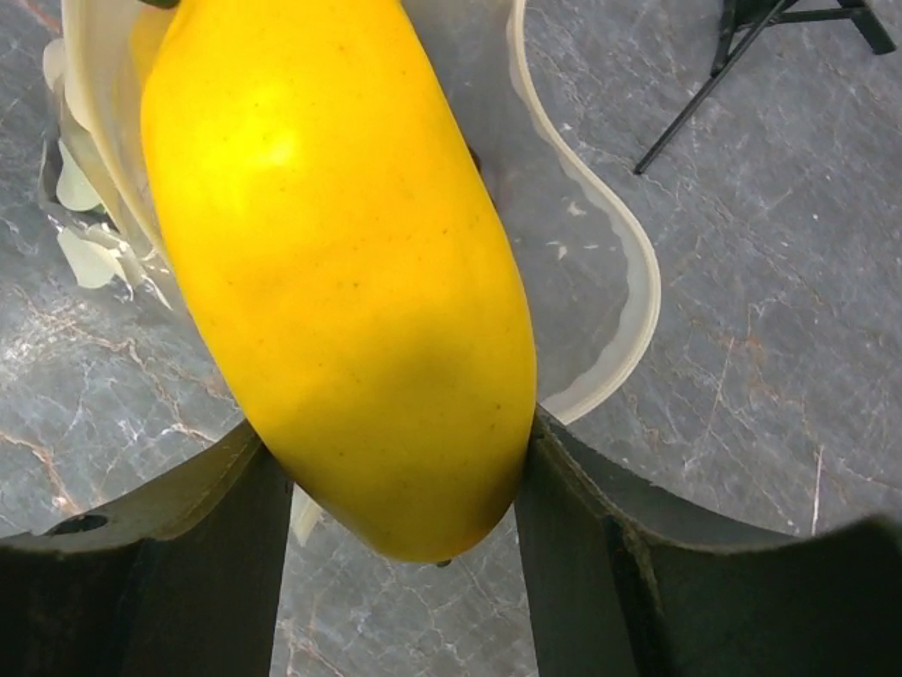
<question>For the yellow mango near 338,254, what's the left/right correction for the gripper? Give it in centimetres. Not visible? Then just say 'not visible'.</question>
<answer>left 0.9 centimeters</answer>
